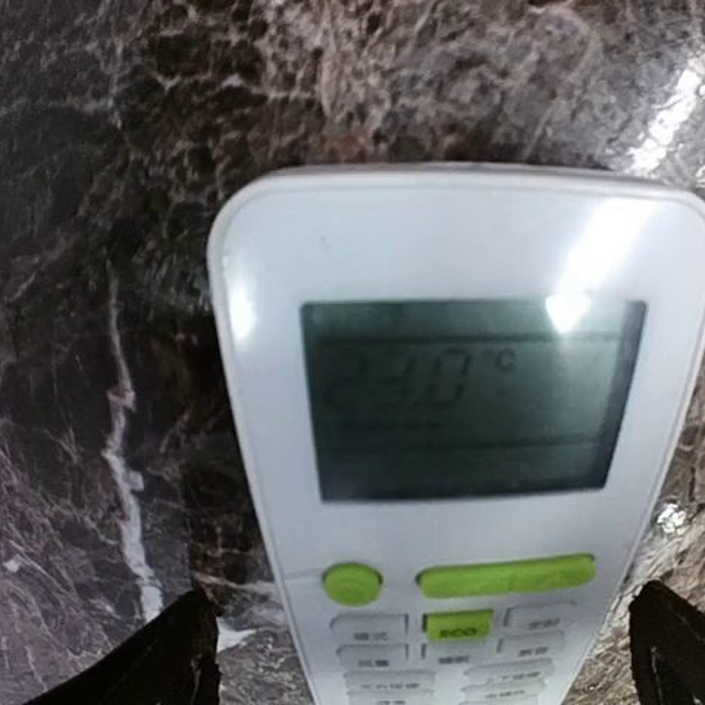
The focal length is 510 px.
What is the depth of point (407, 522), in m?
0.06
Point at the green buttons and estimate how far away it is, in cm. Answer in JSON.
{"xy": [501, 575], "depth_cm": 6.7}
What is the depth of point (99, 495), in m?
0.08
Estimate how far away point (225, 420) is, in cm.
7.3
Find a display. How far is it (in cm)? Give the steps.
Position in the image: (470, 397)
Opposite edges: (310, 403), (628, 396)
Size in the image = √((628 - 310)² + (403 - 396)²) = 318 px
Physical size ≈ 3.6 cm
Distance = focal length × physical size / size in the image = 510 × 3.6 / 318 = 5.8 cm
